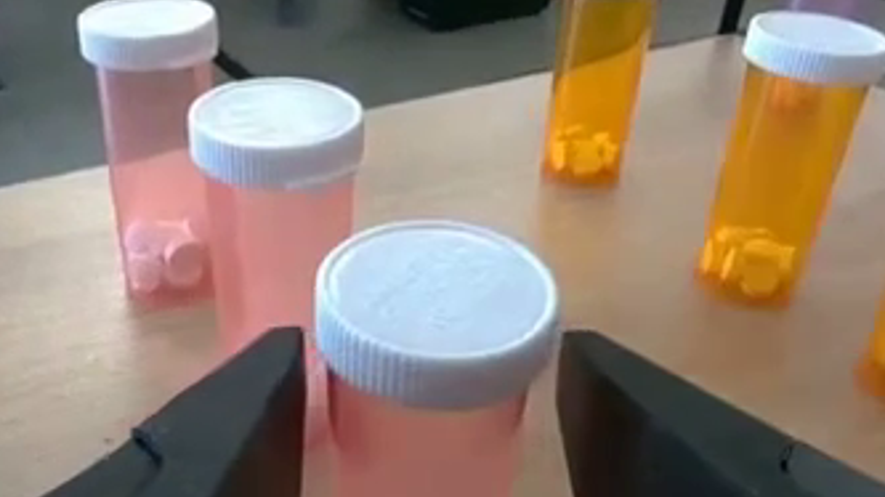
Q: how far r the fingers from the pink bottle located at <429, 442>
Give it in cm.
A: About 2 centimeters
